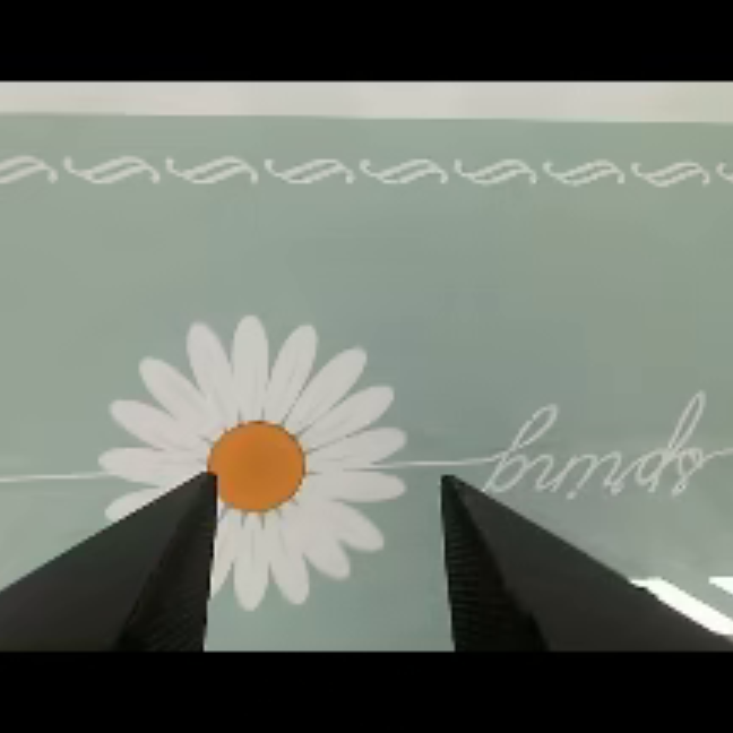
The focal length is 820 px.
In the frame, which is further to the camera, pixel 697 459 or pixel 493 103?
pixel 697 459

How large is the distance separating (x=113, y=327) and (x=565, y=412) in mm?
182

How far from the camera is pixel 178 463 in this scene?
0.32 meters

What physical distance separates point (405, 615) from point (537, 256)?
0.526 feet

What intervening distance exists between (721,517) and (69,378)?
0.920ft

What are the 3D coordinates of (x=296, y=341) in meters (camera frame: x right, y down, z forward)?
(-0.027, -0.010, 0.312)

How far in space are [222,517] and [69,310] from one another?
0.325 ft

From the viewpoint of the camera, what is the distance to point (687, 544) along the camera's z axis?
36.2 centimetres

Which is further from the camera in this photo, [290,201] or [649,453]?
[649,453]

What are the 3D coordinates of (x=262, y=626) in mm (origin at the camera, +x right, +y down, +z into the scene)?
(-43, 109, 338)

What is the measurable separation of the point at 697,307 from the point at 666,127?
7.3 cm

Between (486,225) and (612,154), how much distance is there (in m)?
0.06

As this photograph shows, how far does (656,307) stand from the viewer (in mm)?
332

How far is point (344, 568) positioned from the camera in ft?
1.11

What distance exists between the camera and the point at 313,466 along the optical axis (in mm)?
325

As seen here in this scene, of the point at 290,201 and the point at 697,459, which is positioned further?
the point at 697,459

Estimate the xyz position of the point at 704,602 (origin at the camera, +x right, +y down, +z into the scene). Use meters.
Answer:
(0.153, 0.107, 0.371)

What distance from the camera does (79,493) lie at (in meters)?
0.31

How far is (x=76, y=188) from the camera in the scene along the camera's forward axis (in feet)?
0.94

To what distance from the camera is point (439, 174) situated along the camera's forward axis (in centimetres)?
30.6

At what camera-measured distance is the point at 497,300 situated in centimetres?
32.1
